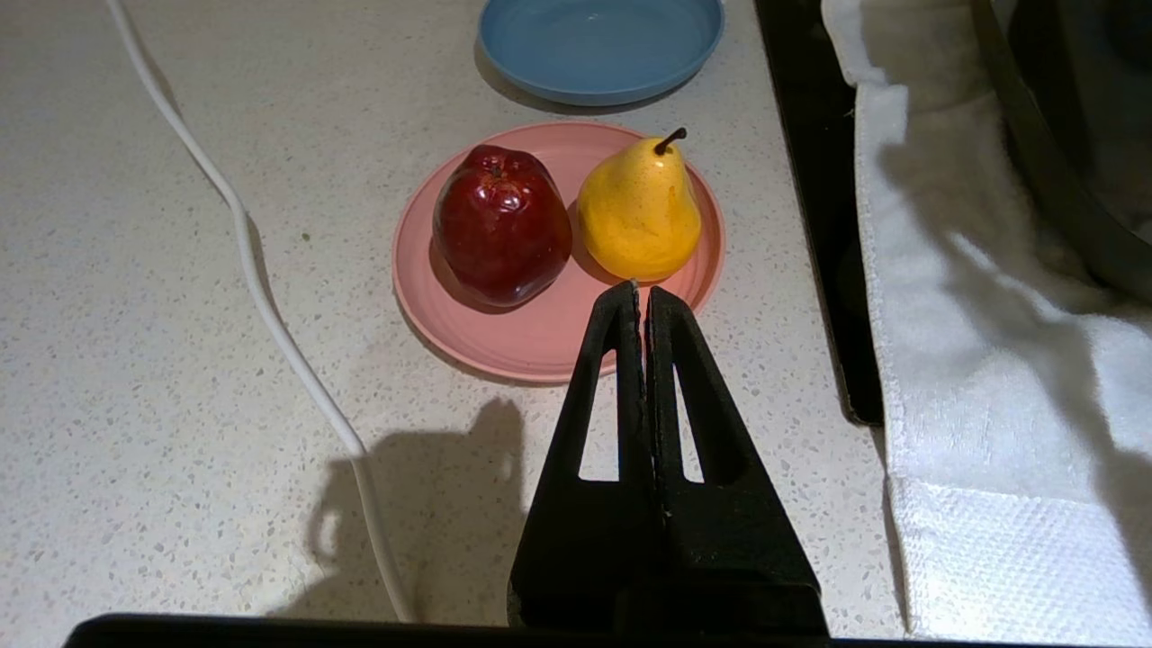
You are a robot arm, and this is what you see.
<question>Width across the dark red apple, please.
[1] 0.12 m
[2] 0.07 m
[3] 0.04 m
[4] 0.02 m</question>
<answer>2</answer>
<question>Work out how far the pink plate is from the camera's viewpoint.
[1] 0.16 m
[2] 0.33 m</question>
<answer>2</answer>
